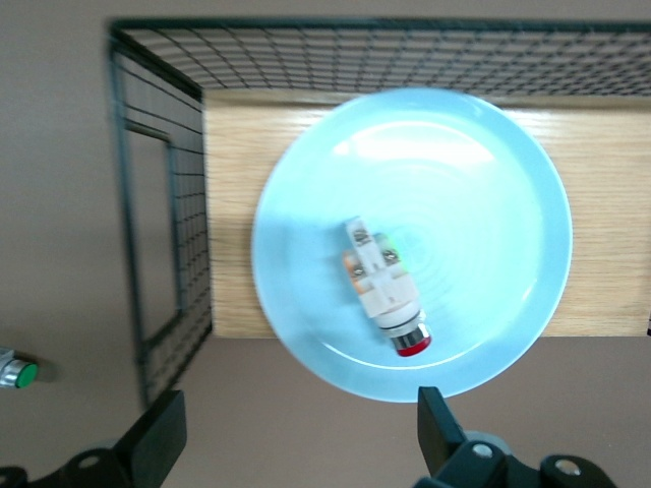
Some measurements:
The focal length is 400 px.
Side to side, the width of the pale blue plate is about 0.187 metres.
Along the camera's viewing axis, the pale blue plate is 0.233 metres out.
